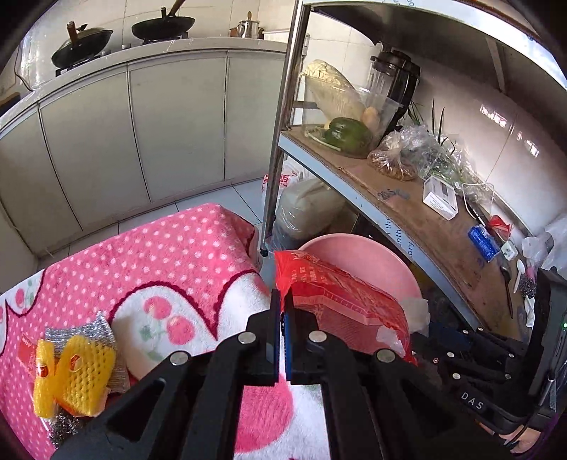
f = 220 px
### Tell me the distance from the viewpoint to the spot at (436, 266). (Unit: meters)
0.273 m

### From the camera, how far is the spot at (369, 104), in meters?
0.395 m

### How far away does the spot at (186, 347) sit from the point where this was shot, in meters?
0.181 m

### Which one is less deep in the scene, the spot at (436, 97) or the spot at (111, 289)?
The spot at (111, 289)

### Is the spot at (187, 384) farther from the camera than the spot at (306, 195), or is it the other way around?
The spot at (306, 195)

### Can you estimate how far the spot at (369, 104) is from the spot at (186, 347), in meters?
0.547 m

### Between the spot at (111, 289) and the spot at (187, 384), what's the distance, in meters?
0.226 m

